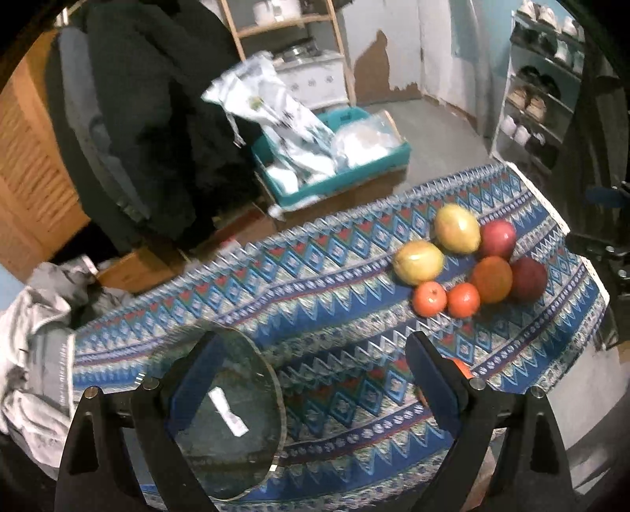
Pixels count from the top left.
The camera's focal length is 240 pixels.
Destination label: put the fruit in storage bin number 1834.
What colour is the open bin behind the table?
The open bin is teal.
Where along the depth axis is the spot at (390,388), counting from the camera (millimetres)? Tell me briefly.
Looks like 249 mm.
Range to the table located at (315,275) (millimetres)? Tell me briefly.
I'd estimate 338 mm.
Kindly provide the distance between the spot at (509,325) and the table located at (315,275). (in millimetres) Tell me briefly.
About 303 mm.
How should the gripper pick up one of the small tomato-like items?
Gently, with a light grip.
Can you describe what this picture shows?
A two-armed gripper is over a table with a patterned blue cloth, with a group of fruit and a round transparent object on it, while clothes, a bin and a shoe rack stand around it.
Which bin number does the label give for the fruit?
Bin number 1834.
